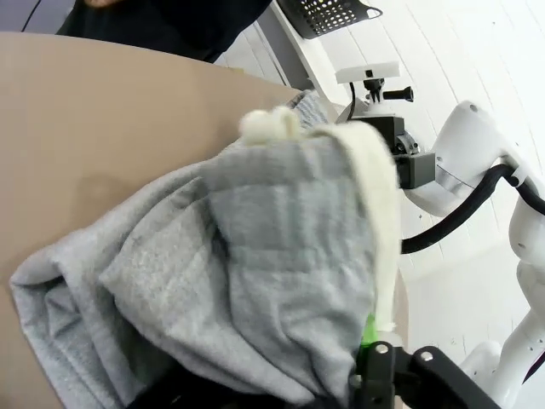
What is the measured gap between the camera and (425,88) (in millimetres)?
1459

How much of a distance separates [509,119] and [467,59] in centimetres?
42.6

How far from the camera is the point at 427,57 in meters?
1.40

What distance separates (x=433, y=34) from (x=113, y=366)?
1880mm

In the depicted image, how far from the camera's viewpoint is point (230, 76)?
275 mm

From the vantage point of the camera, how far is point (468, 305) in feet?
5.30

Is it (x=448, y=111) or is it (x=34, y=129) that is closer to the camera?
(x=34, y=129)

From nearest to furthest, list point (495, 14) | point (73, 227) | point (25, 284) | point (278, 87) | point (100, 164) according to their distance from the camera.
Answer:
point (25, 284), point (73, 227), point (100, 164), point (278, 87), point (495, 14)

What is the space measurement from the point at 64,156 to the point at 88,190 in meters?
0.02

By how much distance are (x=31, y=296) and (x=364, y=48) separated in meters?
1.77

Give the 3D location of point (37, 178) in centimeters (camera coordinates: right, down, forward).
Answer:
(-9.3, -1.2, 9.7)

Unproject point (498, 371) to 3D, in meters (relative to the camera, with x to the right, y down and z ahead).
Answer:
(0.564, 0.405, 0.535)

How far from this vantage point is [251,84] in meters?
0.31

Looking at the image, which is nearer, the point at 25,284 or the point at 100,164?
the point at 25,284

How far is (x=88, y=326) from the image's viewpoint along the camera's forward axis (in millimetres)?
92

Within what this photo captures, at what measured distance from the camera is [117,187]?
13.2cm

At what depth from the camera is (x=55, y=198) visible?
0.10 meters

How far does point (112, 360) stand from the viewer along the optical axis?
0.312 feet

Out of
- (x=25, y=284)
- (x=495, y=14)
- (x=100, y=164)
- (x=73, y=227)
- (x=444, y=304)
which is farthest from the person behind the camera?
(x=444, y=304)

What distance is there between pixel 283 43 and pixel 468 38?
130.3 centimetres

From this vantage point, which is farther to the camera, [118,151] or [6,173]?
[118,151]

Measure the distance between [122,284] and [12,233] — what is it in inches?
1.91

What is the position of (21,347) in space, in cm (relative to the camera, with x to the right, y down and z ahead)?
(-8.4, 4.7, 7.1)
